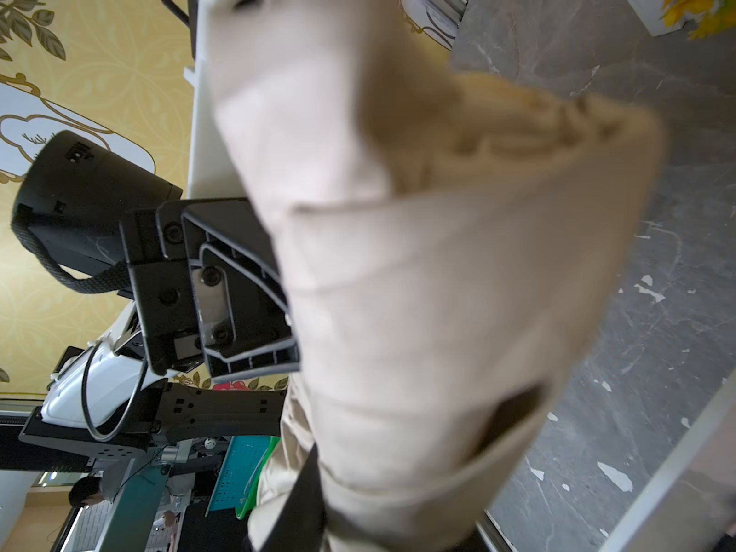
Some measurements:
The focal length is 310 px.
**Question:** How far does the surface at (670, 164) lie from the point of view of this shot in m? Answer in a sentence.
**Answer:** The camera is 0.275 meters from the surface at (670, 164).

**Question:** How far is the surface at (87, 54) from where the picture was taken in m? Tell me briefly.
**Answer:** 0.543 meters, roughly.

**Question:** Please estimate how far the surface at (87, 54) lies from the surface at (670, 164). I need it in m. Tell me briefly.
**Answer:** Estimated: 0.847 meters.

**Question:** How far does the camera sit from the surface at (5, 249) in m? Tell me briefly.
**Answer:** Estimated at 0.596 meters.

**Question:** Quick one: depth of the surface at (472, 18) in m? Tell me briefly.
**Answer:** Looks like 0.598 meters.

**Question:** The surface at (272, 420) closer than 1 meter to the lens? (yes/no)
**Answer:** Yes

